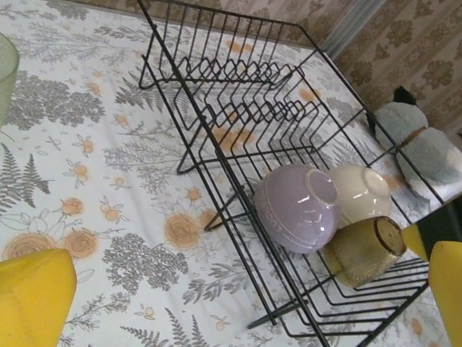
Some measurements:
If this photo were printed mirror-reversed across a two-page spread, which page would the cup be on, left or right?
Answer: left
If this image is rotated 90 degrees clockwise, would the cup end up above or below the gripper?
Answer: below
